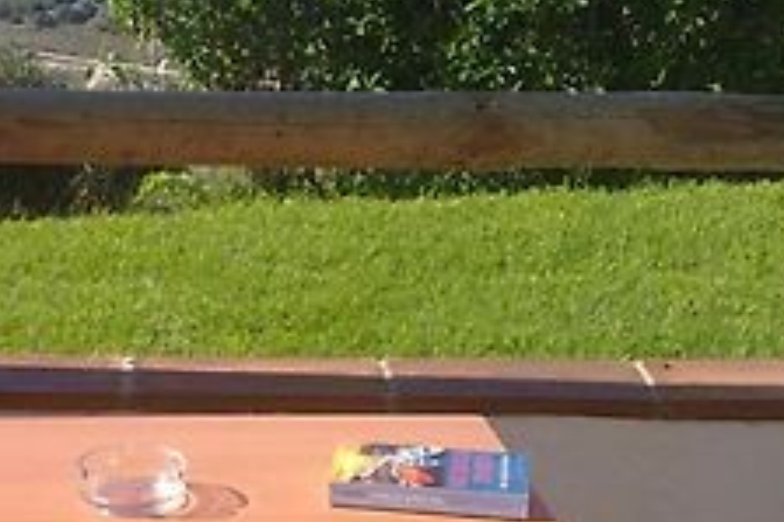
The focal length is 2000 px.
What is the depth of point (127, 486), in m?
2.113
